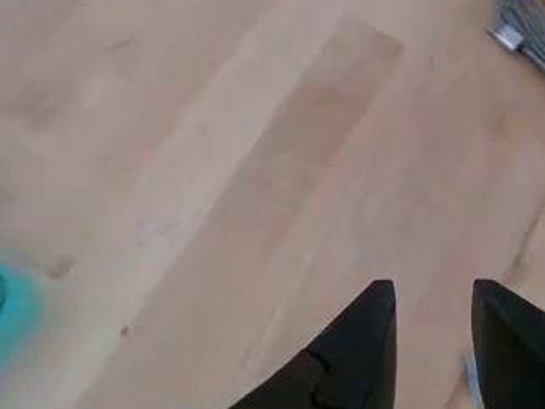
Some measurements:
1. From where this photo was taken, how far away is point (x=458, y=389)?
329 mm
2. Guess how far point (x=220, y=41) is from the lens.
376 mm
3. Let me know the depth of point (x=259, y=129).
363 mm
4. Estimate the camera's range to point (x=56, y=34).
372 mm
